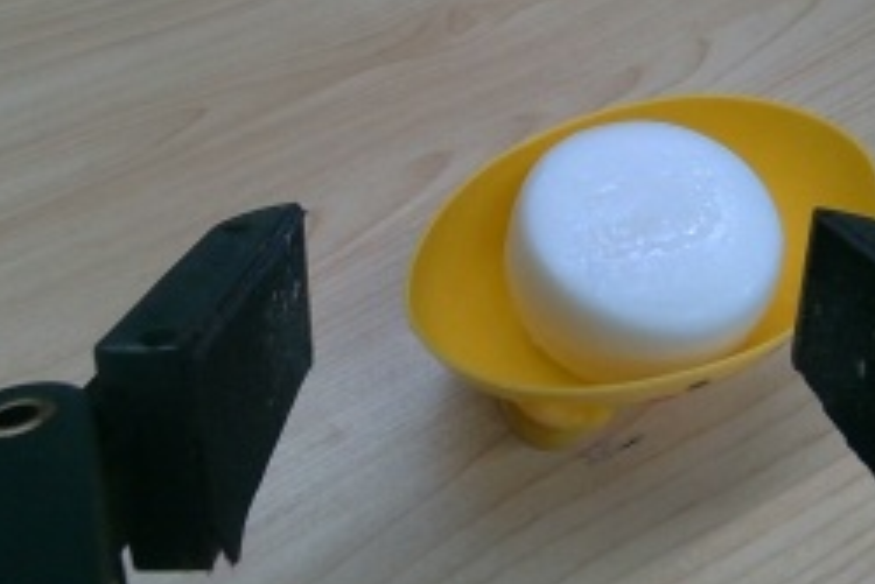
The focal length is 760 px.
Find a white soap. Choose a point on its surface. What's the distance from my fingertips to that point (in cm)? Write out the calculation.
Where the fingertips would meet: pixel (548, 257), depth ≈ 11.2 cm
White soap: pixel (645, 232), depth ≈ 17.5 cm
Ahead = object depth - fingertip depth = 17.5 - 11.2 = 6.3 cm
Right of the fingertips ≈ 2.8 cm
Down from the fingertips ≈ -0.2 cm
Total distance = √(ahead² + right² + down²) = √(6.3² + 2.8² + (-0.2)²) = 6.9 cm
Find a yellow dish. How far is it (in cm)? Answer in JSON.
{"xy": [810, 162], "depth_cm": 20.5}
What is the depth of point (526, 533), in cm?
19.7
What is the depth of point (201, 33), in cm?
30.0
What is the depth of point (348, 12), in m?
0.31
